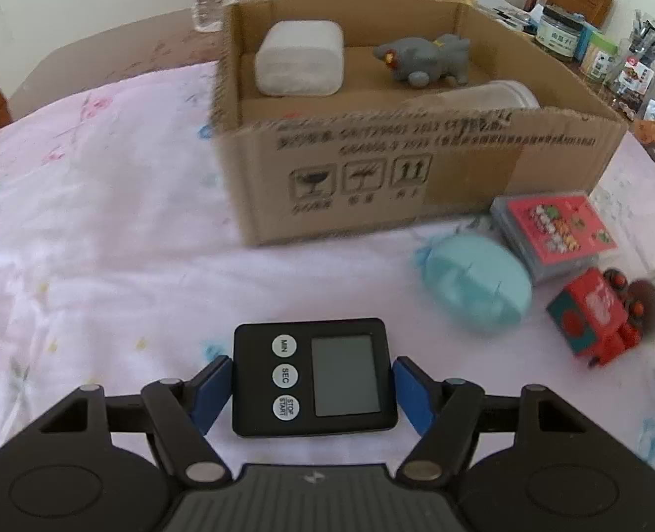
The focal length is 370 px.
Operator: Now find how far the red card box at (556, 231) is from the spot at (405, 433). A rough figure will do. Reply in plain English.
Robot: The real-world distance between the spot at (405, 433) and the red card box at (556, 231) is approximately 141 millimeters.
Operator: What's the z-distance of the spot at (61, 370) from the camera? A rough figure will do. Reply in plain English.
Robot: The depth of the spot at (61, 370) is 146 millimeters.
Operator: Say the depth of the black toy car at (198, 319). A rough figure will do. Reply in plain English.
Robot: I'd need a view that shows the black toy car, and this one doesn't.
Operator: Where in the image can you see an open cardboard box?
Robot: (417, 177)
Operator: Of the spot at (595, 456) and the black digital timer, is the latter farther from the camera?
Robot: Yes.
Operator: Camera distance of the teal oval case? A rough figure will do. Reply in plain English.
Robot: Relative to the camera, the teal oval case sits at a depth of 163 millimeters.
